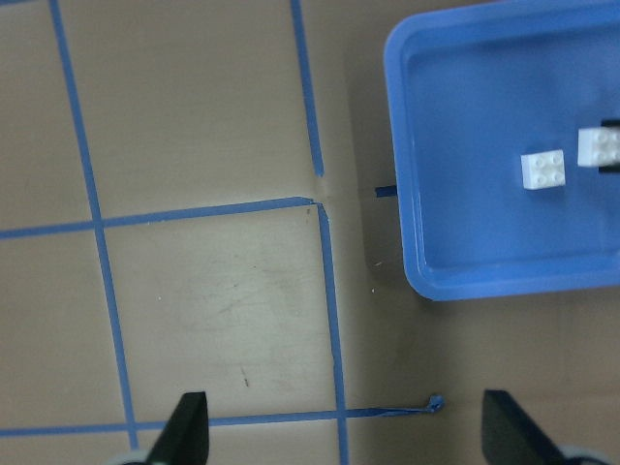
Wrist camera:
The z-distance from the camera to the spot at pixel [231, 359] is 501 millimetres.
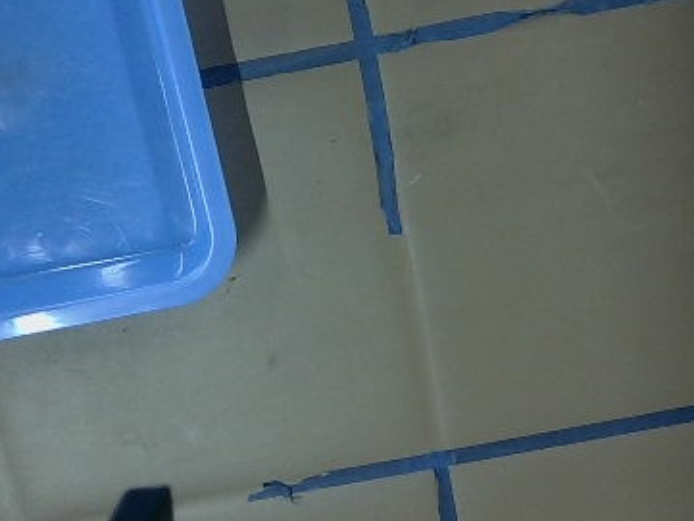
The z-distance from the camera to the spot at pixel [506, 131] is 463 millimetres.
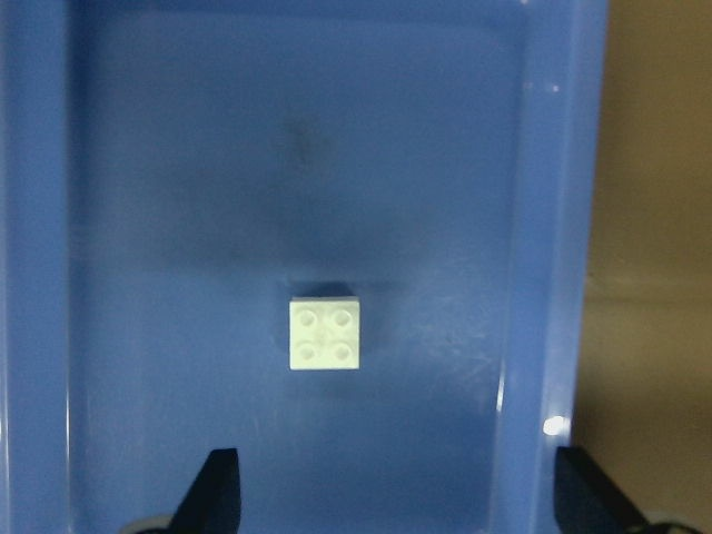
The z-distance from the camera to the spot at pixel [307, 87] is 251 millimetres.
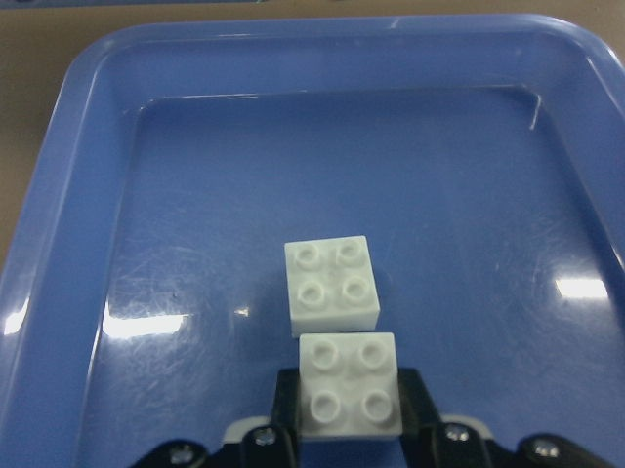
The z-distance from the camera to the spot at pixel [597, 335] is 176 millimetres.
